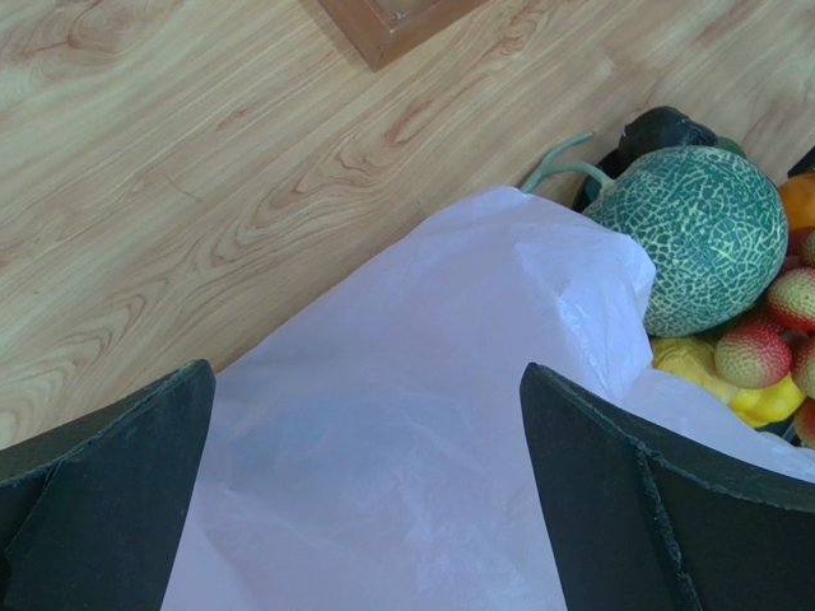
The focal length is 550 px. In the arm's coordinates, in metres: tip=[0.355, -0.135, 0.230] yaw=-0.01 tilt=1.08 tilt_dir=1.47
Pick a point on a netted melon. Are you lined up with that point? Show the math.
Netted melon: pixel (690, 203)
Spot straight below the gripper: (326, 393)
Gap right in the image ≈ 0.207 m
Gap up in the image ≈ 0.113 m
Image right, in the arm's axes = (cos(yaw), sin(yaw)) = (cos(-0.01), sin(-0.01)) = (1.000, -0.010)
Image up, in the arm's axes = (-sin(yaw), cos(yaw)) = (0.010, 1.000)
Move = gap right * image right + gap up * image up = 0.207 * (1.000, -0.010) + 0.113 * (0.010, 1.000) = (0.208, 0.111) m
Goal = tip + move = (0.355, -0.135) + (0.208, 0.111) = (0.563, -0.024) m
Length of the move = sqrt(0.208^2 + 0.111^2) = 0.236 m
Lined up (within 0.02 m)? 0.236 >= 0.02, so no
